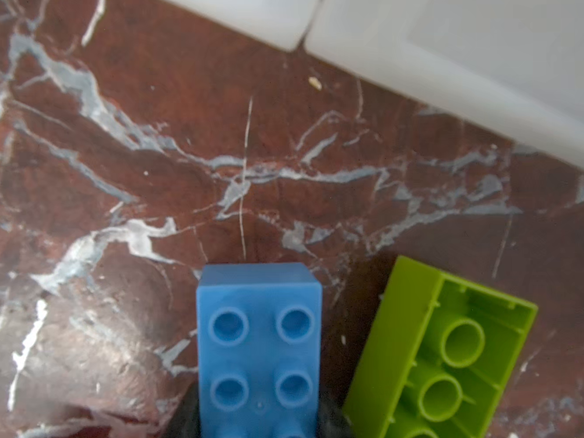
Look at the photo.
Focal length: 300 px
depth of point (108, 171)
7.9 centimeters
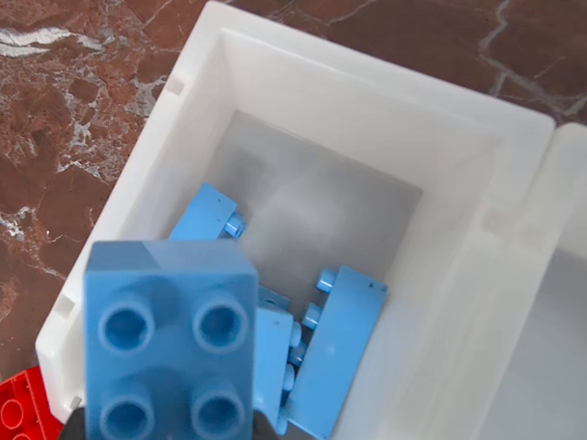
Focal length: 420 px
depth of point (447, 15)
24.4 centimeters
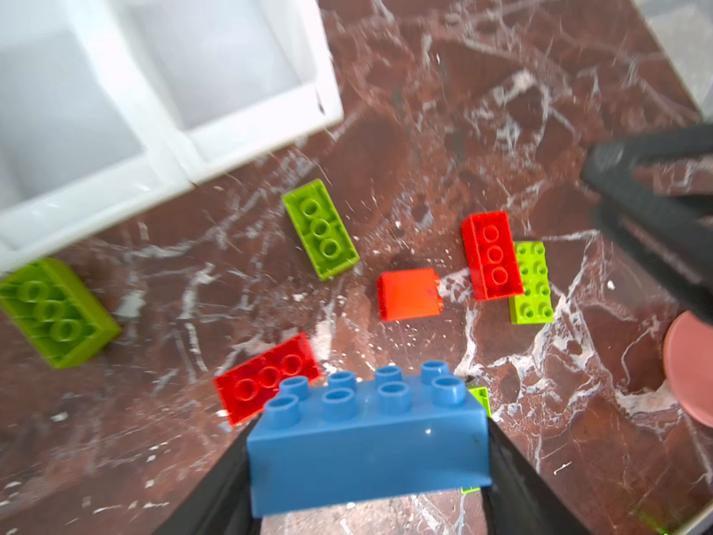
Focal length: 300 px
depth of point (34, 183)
23.1 centimeters
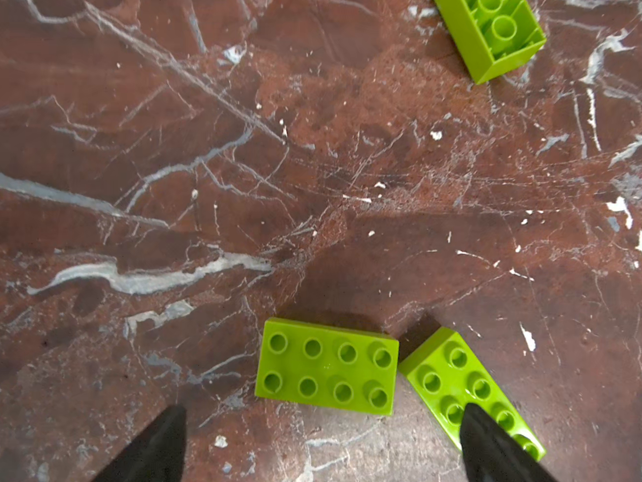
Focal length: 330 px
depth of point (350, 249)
17.8 centimeters
